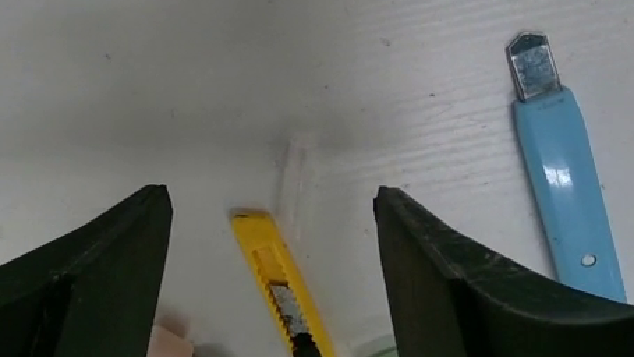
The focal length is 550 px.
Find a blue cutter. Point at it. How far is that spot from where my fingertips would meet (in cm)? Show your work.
Where the fingertips would meet: pixel (272, 197), depth ≈ 14.9 cm
Blue cutter: pixel (565, 193), depth ≈ 16.1 cm
Ahead = object depth − fingertip depth = 16.1 − 14.9 = 1.2 cm
Right of the fingertips ≈ 8.7 cm
Down from the fingertips ≈ 0.0 cm
Straight-line distance = √(ahead² + right² + down²) = √(1.2² + 8.7² + 0.0²) = 8.8 cm
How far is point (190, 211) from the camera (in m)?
0.179
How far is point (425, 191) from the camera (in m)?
0.172
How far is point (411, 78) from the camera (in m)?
0.157
